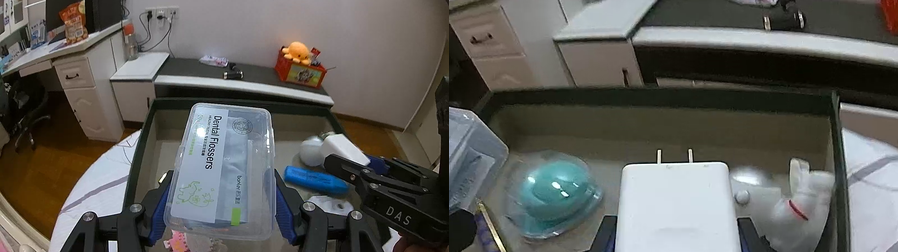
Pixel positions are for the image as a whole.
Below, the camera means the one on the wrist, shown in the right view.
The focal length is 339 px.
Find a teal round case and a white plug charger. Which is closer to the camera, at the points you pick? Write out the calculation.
Teal round case: at (554, 195), depth ≈ 21.2 cm
White plug charger: at (678, 233), depth ≈ 10.2 cm
Depths: 10.2 < 21.2
Answer: white plug charger
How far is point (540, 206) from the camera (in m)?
0.21
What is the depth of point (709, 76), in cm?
101.0
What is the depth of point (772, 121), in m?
0.22
